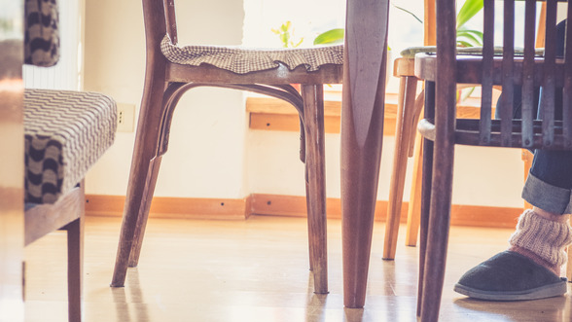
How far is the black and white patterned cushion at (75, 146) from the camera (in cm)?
276.2
